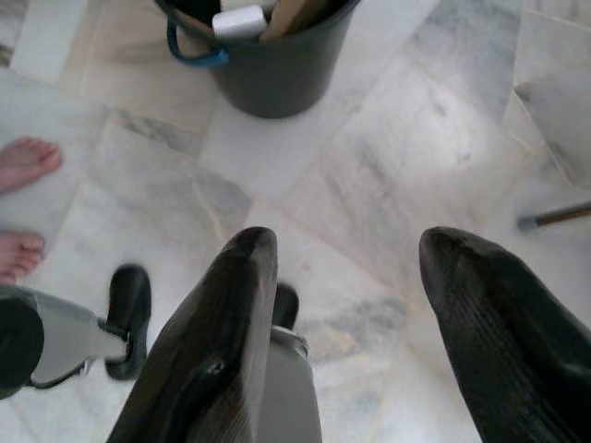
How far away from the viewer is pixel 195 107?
741mm

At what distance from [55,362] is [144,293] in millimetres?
296

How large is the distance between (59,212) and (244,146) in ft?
1.230

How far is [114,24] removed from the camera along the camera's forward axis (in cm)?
77.1

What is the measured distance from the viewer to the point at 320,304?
0.686 m

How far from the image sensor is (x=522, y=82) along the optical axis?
0.740 meters

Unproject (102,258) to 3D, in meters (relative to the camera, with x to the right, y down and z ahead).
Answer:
(-0.358, 0.072, 0.706)

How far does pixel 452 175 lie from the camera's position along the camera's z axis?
0.718 metres

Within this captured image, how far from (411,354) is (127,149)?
0.657m

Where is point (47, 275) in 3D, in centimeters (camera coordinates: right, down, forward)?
(-46.1, 10.3, 70.5)

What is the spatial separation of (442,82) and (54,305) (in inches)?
29.01

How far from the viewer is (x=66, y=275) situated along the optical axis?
2.309 ft

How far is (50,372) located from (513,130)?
82.7cm

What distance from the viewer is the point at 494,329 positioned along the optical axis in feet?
0.212

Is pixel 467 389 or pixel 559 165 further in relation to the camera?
pixel 559 165

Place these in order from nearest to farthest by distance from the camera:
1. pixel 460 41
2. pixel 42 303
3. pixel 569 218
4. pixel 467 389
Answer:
1. pixel 467 389
2. pixel 42 303
3. pixel 569 218
4. pixel 460 41

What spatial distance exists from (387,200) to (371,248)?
0.096m

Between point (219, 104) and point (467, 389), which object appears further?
point (219, 104)

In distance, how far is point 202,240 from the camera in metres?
0.708

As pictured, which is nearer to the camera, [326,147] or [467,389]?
[467,389]

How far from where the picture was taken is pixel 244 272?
0.234 feet

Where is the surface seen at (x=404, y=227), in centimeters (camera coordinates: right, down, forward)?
(20.7, 1.3, 70.2)

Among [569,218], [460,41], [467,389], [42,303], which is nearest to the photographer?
[467,389]
